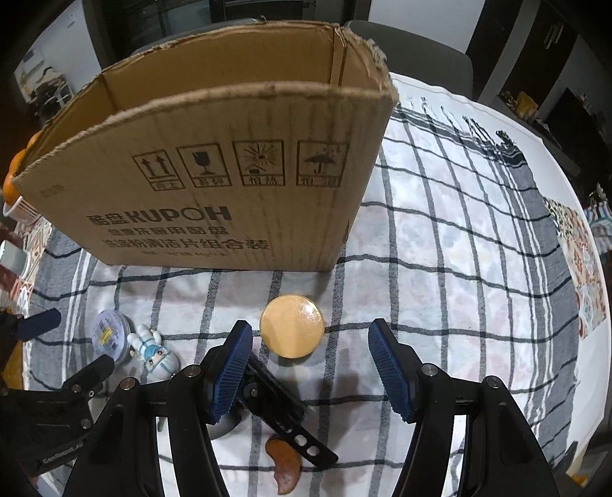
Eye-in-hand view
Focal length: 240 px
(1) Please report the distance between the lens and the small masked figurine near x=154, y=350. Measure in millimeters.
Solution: 141mm
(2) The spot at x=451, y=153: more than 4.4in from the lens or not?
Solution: Yep
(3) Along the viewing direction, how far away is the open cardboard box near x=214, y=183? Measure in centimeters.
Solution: 8.5cm
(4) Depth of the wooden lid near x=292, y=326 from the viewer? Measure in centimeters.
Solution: 13.9cm
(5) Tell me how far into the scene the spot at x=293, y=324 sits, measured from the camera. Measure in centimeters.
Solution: 13.9cm
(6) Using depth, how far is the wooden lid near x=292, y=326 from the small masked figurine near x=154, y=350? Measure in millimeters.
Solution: 110mm
